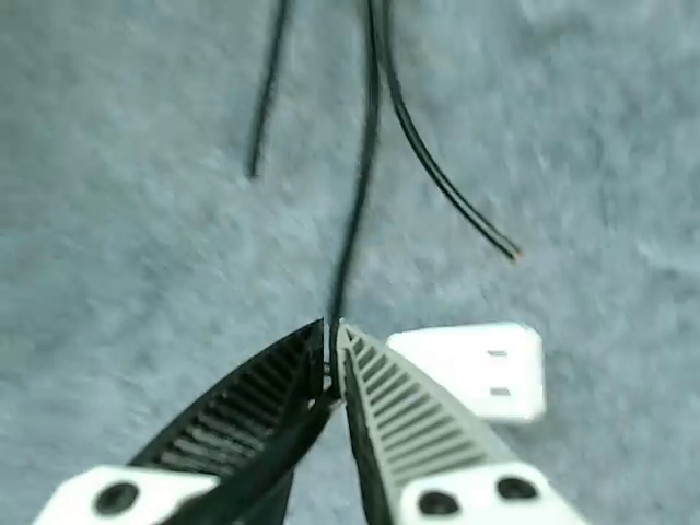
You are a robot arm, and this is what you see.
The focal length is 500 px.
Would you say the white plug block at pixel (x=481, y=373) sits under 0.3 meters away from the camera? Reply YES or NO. YES
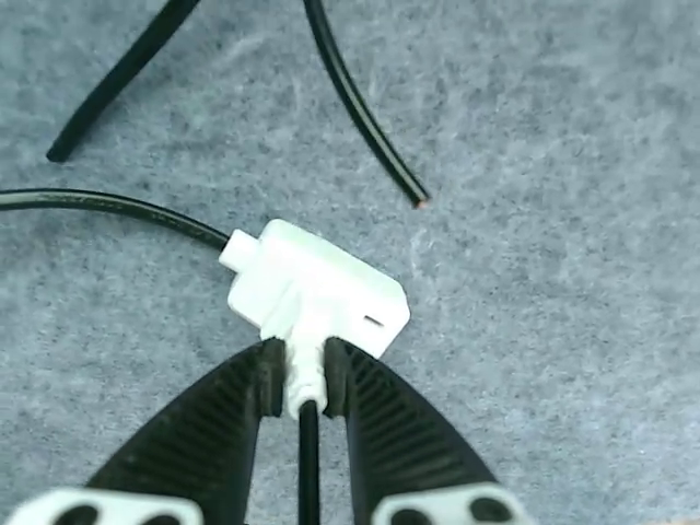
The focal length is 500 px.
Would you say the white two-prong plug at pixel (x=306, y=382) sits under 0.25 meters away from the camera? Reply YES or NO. YES
